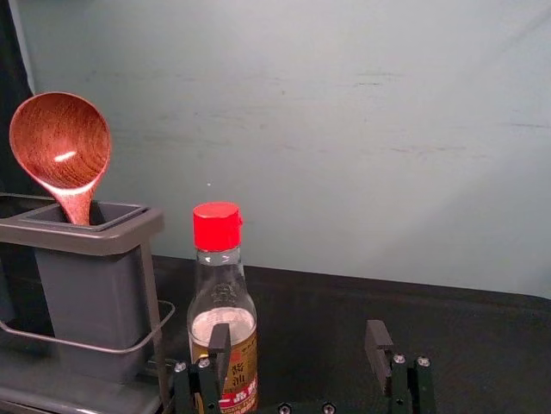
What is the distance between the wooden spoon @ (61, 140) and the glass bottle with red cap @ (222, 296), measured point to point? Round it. 16 cm.
